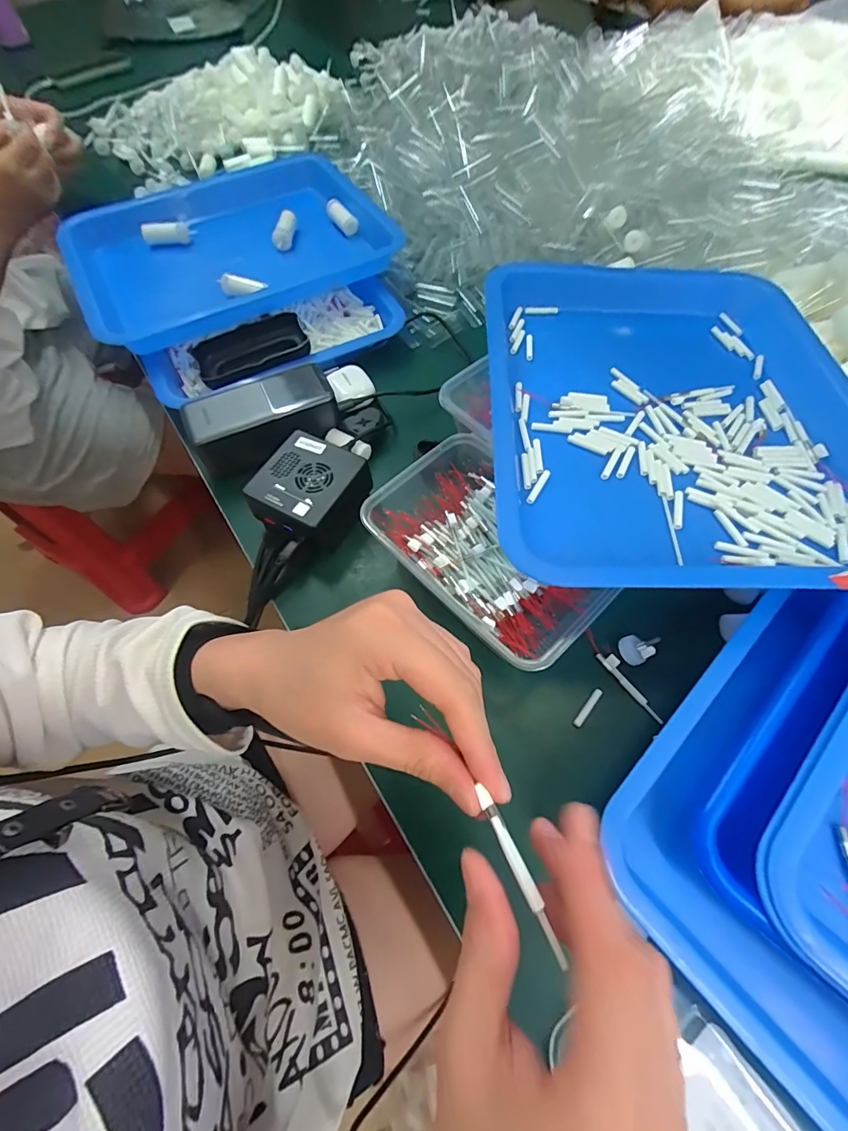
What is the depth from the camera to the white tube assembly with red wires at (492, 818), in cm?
16.4
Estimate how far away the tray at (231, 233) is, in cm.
51.9
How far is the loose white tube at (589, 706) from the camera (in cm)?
31.9
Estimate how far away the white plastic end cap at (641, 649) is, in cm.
32.6
